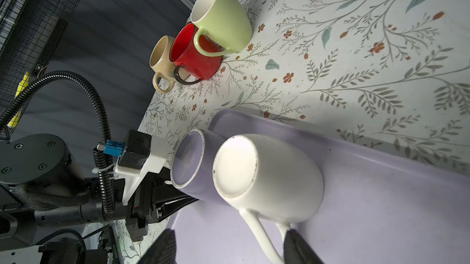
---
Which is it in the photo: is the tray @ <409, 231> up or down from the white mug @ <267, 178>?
Down.

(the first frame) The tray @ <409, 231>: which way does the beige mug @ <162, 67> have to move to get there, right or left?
Right.

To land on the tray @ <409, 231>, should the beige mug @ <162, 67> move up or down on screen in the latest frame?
Down.

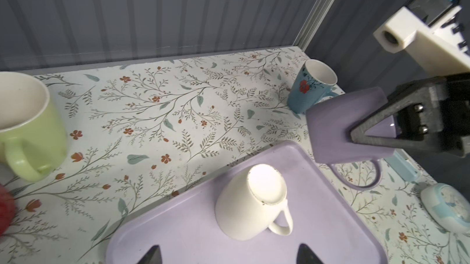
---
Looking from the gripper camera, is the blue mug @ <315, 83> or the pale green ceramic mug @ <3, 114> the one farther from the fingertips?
The blue mug.

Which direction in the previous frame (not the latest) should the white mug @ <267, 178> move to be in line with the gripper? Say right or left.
Left.

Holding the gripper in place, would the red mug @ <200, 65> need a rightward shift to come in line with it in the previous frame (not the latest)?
Yes.

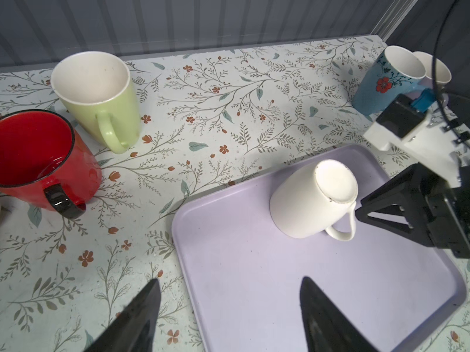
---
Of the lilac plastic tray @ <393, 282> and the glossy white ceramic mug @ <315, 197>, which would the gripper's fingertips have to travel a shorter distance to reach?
The glossy white ceramic mug.

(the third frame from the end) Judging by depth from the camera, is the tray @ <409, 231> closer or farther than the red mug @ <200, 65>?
Closer.

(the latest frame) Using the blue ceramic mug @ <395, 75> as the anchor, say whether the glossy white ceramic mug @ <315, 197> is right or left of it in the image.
Left.

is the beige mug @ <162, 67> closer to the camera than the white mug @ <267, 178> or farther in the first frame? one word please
Farther.

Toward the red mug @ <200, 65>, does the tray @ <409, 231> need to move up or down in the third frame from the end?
Up.

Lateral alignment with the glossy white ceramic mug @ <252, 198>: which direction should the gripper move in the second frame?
Right.

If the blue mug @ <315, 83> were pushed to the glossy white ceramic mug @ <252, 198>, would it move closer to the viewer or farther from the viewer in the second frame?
Closer.

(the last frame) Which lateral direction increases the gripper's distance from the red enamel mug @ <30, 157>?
Right.

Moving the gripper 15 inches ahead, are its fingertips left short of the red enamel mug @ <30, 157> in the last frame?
No.

